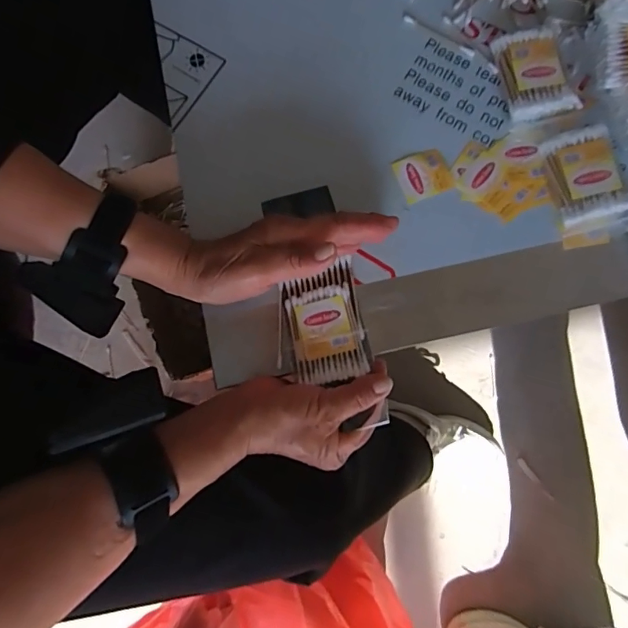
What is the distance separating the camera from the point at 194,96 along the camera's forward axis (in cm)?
39.9

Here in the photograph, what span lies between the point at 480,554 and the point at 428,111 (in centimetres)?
70.4

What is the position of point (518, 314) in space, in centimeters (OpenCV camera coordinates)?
(16.8, -0.2, 37.8)

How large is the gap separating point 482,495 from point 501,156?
0.593 m

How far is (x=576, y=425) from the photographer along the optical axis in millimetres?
802

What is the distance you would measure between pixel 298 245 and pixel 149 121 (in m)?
0.658

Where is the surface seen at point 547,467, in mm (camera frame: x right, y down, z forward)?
(390, 250, 801)

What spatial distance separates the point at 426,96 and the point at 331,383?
263 mm

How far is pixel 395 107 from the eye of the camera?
391 mm

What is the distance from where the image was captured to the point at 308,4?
0.426 meters

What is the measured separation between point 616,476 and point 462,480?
25.1 centimetres

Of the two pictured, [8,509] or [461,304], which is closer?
[8,509]

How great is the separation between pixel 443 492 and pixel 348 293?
55.5 centimetres

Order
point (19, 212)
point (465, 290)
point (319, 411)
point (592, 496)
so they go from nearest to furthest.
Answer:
point (19, 212) < point (319, 411) < point (465, 290) < point (592, 496)

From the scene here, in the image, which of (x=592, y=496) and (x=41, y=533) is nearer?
(x=41, y=533)

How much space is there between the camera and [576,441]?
0.797 metres

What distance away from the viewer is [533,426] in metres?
0.820

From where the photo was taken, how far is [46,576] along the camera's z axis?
264 millimetres

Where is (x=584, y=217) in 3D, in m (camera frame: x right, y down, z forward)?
(0.217, -0.080, 0.362)

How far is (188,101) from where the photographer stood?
15.68 inches

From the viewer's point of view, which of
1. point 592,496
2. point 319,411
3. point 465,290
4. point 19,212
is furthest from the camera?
point 592,496

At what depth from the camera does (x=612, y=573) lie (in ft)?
2.592

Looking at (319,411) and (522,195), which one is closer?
(319,411)
